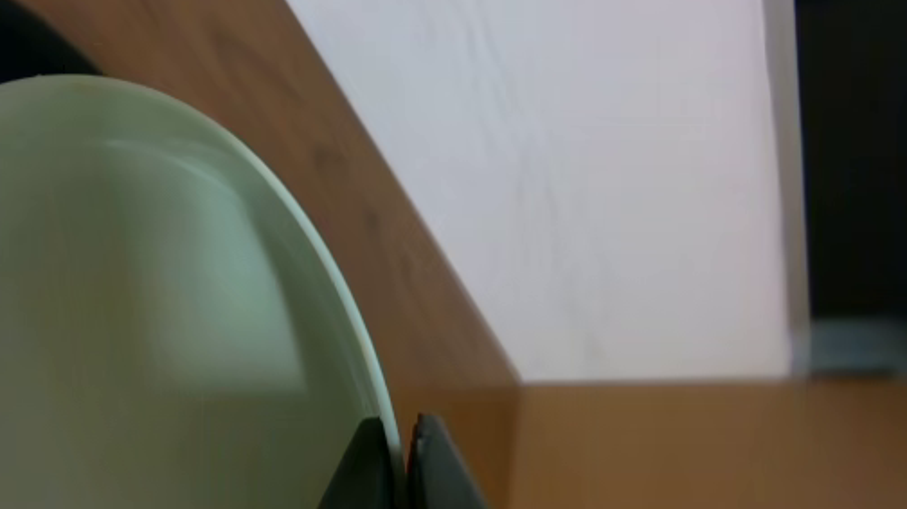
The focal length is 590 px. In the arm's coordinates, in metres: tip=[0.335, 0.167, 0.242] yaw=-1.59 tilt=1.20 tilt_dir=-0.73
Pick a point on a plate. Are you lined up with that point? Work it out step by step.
Plate: pixel (85, 322)
Spot straight below the gripper: (78, 457)
Offset right in the image ≈ -0.005 m
Offset up in the image ≈ 0.031 m
Image right, in the arm's axes = (cos(yaw), sin(yaw)) = (cos(-1.59), sin(-1.59)) = (-0.019, -1.000)
Image up, in the arm's axes = (-sin(yaw), cos(yaw)) = (1.000, -0.019)
Move = offset right × image right + offset up × image up = -0.005 × (-0.019, -1.000) + 0.031 × (1.000, -0.019) = (0.031, 0.004) m
Goal = tip + move = (0.335, 0.167) + (0.031, 0.004) = (0.366, 0.171) m
Length of the move = √(0.031² + 0.004²) = 0.031 m
Lined up (within 0.02 m)? 0.031 ≥ 0.02, so no
